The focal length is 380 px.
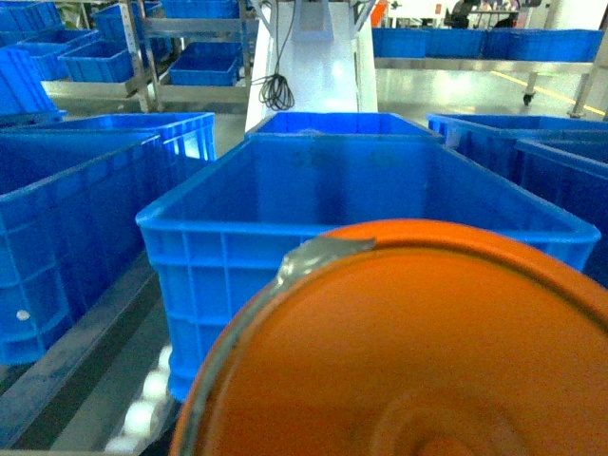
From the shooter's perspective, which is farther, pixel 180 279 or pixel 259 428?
pixel 180 279

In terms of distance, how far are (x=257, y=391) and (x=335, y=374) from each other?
0.105 ft

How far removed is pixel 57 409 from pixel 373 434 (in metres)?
0.303

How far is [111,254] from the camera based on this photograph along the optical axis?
503mm

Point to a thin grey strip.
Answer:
(319, 251)

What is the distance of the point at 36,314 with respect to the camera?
35.5cm

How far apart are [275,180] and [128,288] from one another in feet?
0.995

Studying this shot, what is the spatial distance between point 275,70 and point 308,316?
134.7 cm

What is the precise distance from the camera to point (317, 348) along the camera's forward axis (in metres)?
0.157

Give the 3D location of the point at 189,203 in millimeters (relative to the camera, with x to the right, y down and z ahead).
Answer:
(-109, -29, 343)

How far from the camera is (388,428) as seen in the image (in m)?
0.131

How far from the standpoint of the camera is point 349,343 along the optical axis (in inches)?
6.28

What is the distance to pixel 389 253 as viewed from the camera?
0.169 m

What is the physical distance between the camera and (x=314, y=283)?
158 millimetres

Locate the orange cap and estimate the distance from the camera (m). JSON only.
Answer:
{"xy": [427, 351], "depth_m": 0.162}

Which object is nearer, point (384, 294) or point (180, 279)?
point (384, 294)

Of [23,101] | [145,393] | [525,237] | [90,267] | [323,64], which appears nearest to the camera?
[525,237]

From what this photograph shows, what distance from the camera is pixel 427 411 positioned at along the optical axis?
0.446 feet

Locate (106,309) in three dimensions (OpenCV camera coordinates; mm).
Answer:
(-224, 80, 418)
